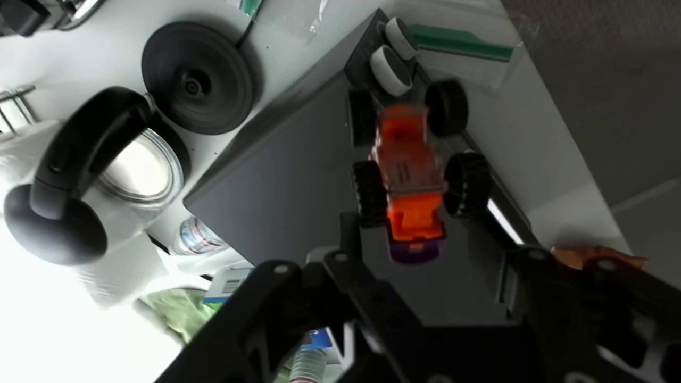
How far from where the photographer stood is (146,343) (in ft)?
2.83

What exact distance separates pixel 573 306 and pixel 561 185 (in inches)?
19.67

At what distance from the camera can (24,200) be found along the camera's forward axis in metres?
0.41

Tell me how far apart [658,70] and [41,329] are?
172.5 centimetres

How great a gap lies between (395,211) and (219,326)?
0.08 metres

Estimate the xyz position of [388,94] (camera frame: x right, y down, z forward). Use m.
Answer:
(0.038, -0.082, 0.324)

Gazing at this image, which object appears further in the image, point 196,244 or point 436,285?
point 196,244

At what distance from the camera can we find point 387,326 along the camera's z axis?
8.7 cm

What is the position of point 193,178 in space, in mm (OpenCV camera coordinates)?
(-230, -22, 603)

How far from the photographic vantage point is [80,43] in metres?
0.50

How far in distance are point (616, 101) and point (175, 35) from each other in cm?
124.1

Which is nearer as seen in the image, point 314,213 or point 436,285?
point 314,213

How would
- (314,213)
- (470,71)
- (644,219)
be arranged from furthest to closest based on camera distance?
(644,219) > (470,71) > (314,213)

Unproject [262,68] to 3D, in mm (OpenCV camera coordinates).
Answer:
(-100, -156, 487)

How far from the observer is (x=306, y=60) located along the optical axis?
1.563ft

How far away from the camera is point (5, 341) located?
931 millimetres

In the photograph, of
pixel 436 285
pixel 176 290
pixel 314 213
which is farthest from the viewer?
pixel 176 290

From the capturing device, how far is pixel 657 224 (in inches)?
48.24

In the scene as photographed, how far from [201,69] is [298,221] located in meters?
0.25

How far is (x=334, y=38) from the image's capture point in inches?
18.09

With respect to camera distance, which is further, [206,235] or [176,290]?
[176,290]

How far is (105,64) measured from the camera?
51.0cm

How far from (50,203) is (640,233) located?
1503 millimetres
